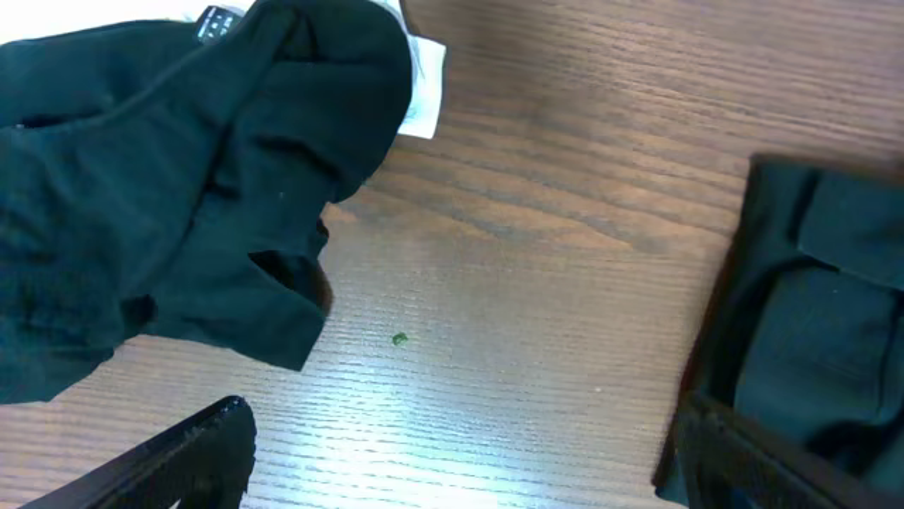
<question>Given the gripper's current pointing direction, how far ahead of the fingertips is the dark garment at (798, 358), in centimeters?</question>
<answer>13.1</answer>
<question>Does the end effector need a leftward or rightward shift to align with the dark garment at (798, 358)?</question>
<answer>right</answer>
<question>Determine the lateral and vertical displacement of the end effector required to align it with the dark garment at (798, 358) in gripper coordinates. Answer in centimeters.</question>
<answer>right by 19.1 / down by 9.0</answer>
